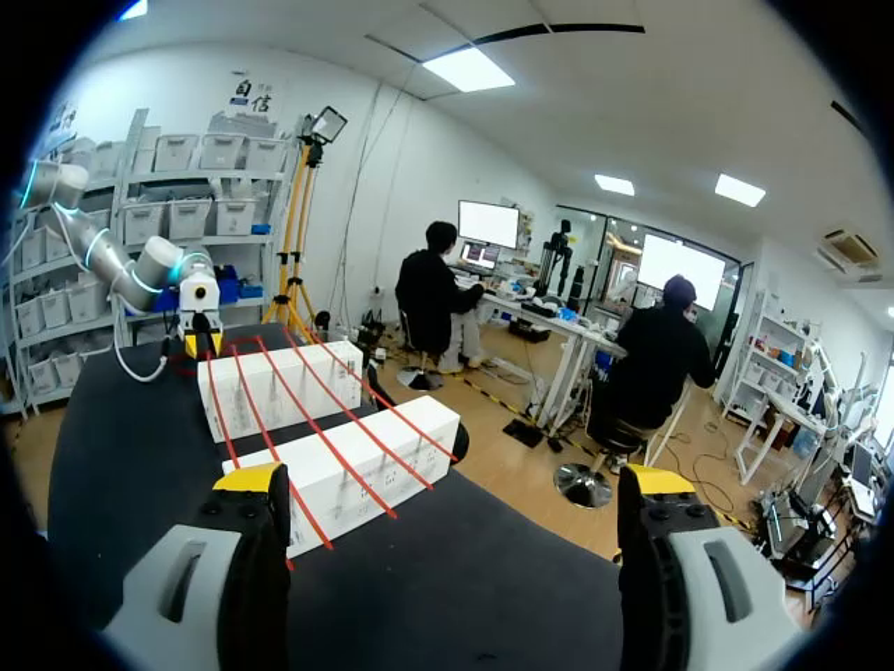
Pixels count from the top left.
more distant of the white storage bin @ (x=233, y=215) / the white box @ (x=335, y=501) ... the white storage bin
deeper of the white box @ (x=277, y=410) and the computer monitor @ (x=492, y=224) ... the computer monitor
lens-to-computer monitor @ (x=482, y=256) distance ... 2.541 m
